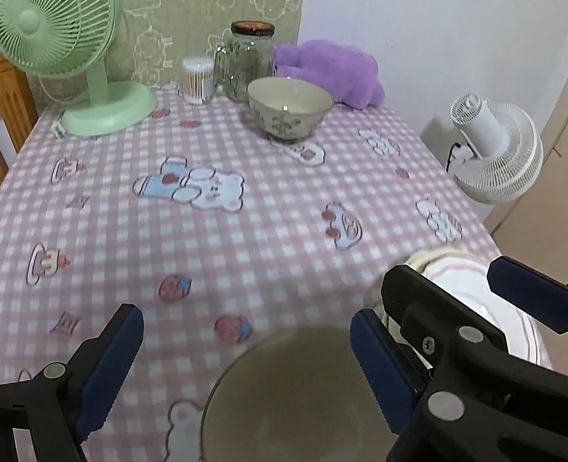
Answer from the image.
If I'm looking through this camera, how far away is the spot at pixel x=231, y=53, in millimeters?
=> 437
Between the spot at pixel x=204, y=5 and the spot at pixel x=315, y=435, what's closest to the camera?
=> spot at pixel x=315, y=435
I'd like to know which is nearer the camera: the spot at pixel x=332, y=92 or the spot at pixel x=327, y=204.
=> spot at pixel x=327, y=204
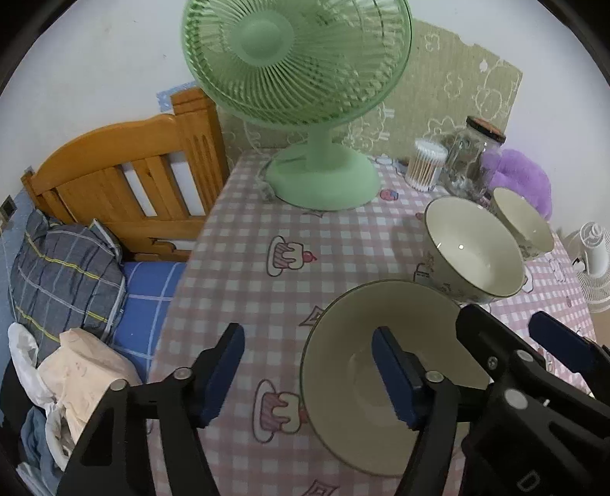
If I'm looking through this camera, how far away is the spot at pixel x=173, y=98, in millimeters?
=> 300
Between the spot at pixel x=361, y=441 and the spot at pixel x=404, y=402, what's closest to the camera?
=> spot at pixel x=404, y=402
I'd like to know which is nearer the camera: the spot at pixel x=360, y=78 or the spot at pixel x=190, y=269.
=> spot at pixel x=360, y=78
